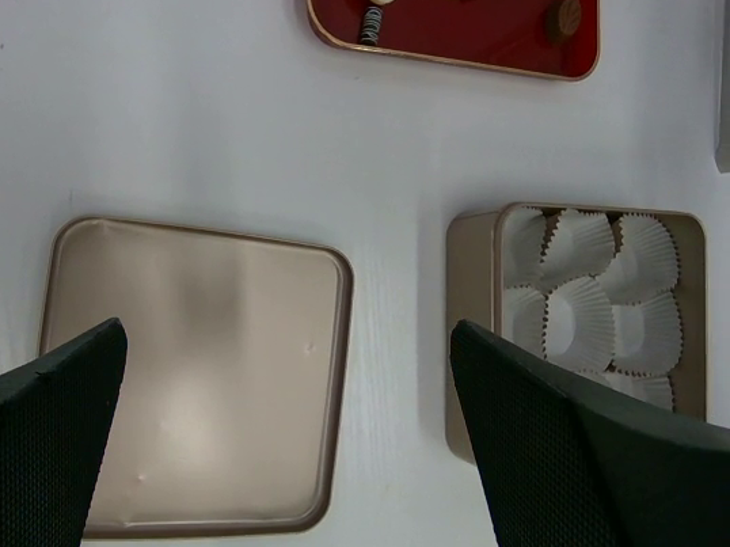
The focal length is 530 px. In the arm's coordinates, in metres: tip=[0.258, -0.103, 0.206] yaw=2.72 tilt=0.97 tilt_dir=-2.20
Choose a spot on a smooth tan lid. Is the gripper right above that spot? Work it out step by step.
Smooth tan lid: pixel (221, 440)
Going straight down, the gripper lands at: (200, 318)
Error right in the image ≈ 0.015 m
Error up in the image ≈ -0.077 m
Image right, in the arm's axes = (cos(yaw), sin(yaw)) = (cos(2.72), sin(2.72)) = (-0.912, 0.409)
Image up, in the arm's axes = (-sin(yaw), cos(yaw)) = (-0.409, -0.912)
Move = error right × image right + error up × image up = 0.015 × (-0.912, 0.409) + (-0.077) × (-0.409, -0.912) = (0.018, 0.076) m
New position = tip + move = (0.258, -0.103) + (0.018, 0.076) = (0.276, -0.027) m
Distance to move = √(0.018² + 0.076²) = 0.078 m
Lined up (within 0.02 m)? 0.078 ≥ 0.02, so no
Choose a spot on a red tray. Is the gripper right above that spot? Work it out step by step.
Red tray: pixel (493, 30)
Going straight down, the gripper lands at: (200, 318)
Error right in the image ≈ 0.216 m
Error up in the image ≈ 0.215 m
Image right, in the arm's axes = (cos(yaw), sin(yaw)) = (cos(2.72), sin(2.72)) = (-0.912, 0.409)
Image up, in the arm's axes = (-sin(yaw), cos(yaw)) = (-0.409, -0.912)
Move = error right × image right + error up × image up = 0.216 × (-0.912, 0.409) + 0.215 × (-0.409, -0.912) = (-0.285, -0.108) m
New position = tip + move = (0.258, -0.103) + (-0.285, -0.108) = (-0.027, -0.211) m
Distance to move = √((-0.285)² + (-0.108)²) = 0.305 m
Lined up (within 0.02 m)? 0.305 ≥ 0.02, so no
